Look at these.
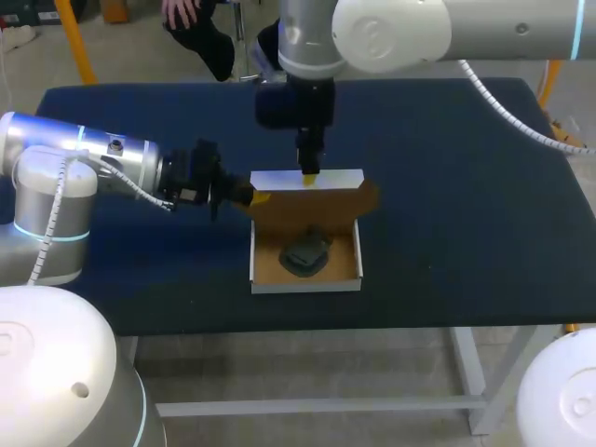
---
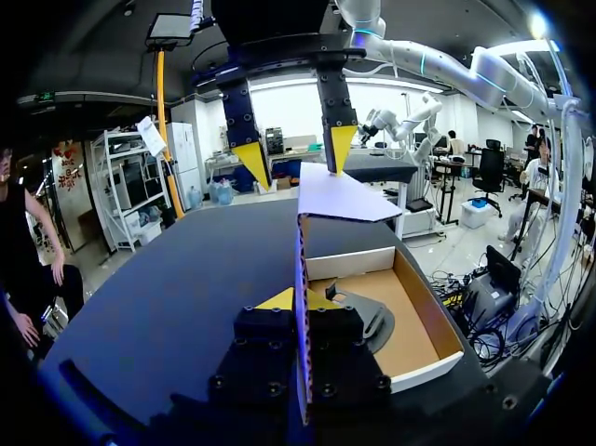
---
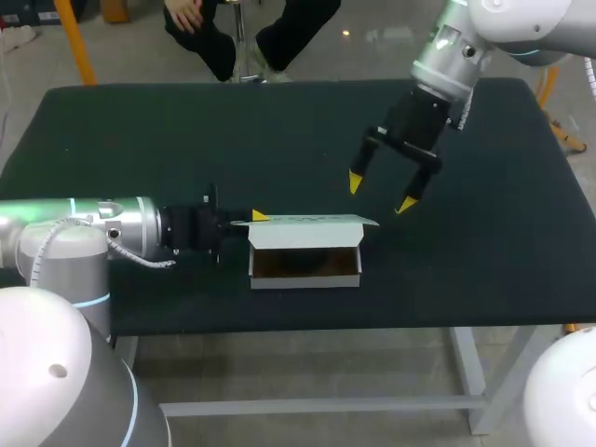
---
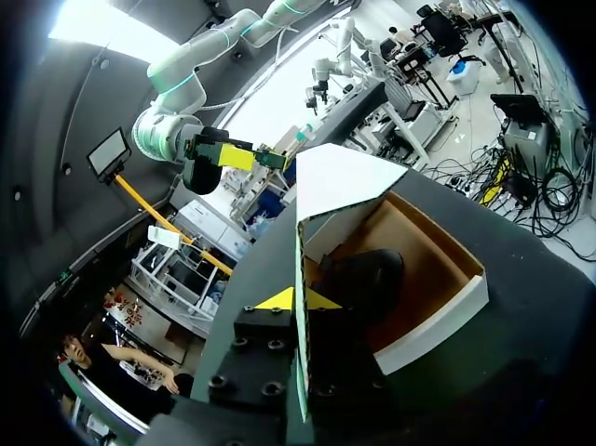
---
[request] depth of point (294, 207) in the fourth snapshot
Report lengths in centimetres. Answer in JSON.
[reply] {"answer_cm": 62.4}
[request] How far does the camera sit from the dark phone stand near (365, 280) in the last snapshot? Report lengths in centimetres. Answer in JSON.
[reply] {"answer_cm": 16.5}
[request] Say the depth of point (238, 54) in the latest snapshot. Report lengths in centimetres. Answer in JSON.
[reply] {"answer_cm": 320.5}
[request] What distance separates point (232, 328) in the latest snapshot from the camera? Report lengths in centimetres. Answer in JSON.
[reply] {"answer_cm": 38.5}
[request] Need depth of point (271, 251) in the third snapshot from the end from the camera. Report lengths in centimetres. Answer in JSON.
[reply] {"answer_cm": 37.8}
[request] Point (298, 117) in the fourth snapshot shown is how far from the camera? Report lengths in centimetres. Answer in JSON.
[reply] {"answer_cm": 427.4}
